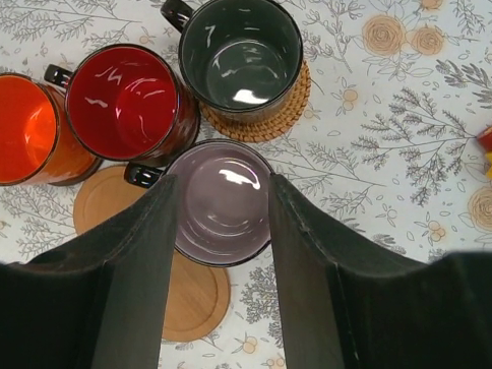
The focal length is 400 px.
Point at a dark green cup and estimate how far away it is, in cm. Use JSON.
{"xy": [241, 48], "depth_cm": 36.8}
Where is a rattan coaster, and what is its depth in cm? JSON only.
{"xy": [263, 131], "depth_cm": 36.9}
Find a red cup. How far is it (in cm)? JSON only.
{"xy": [132, 111], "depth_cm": 37.7}
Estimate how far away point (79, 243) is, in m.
0.083
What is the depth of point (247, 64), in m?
0.371
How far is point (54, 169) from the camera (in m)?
0.312
